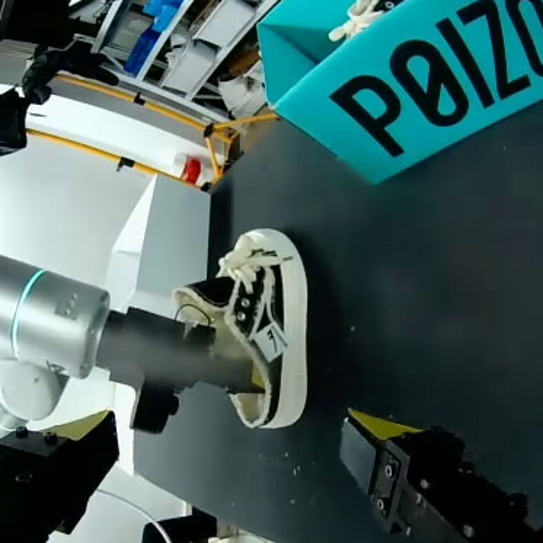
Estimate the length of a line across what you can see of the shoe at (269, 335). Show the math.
True span ≈ 18.4 cm
Edges: (223, 258), (306, 397)
Span in the image = √((306 - 223)² + (397 - 258)²) = 162 px
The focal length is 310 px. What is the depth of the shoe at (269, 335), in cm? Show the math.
Depth = focal length × true span / span in the image = 310 × 18.4 / 162 = 35.2 cm
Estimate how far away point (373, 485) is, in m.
0.074
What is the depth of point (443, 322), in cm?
21.6
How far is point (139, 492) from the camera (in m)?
1.551
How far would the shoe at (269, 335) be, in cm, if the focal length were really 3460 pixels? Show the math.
Depth = focal length × true span / span in the image = 3460 × 18.4 / 162 = 393.0 cm
